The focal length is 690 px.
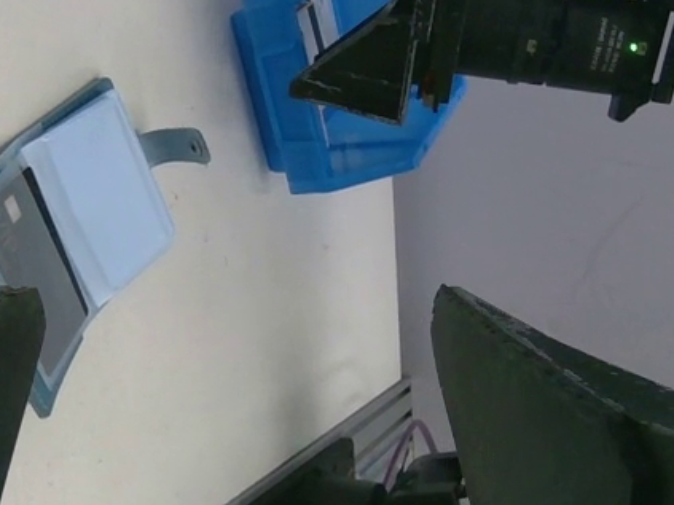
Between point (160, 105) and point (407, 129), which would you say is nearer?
point (160, 105)

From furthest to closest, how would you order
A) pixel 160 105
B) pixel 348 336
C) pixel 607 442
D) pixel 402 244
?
1. pixel 402 244
2. pixel 348 336
3. pixel 160 105
4. pixel 607 442

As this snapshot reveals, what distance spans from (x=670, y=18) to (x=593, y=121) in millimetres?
408

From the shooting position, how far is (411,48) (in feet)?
1.340

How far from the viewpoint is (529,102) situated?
2.686 ft

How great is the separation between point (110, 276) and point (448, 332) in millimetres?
261

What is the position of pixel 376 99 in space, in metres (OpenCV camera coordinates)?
(0.023, -0.094, 0.434)

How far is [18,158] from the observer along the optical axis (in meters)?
0.304

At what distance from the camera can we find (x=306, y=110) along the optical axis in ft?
1.656

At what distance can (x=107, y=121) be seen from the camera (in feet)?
1.156

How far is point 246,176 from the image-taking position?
51.5cm

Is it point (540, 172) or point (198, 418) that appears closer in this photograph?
point (198, 418)

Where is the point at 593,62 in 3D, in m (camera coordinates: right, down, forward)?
(0.141, -0.106, 0.404)

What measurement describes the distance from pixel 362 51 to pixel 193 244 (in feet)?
0.538

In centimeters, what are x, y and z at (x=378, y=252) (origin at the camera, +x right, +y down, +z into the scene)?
(4.2, 0.2, 79.8)

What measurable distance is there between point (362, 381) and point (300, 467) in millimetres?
165

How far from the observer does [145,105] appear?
0.403 m

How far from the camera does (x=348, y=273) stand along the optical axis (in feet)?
2.320

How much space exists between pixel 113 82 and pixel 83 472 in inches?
8.48

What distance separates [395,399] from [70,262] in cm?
56.8

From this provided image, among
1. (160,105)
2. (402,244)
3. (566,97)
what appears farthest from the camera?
(402,244)

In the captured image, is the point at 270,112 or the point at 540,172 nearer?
the point at 270,112

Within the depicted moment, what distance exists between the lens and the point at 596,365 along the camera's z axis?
10.7 centimetres
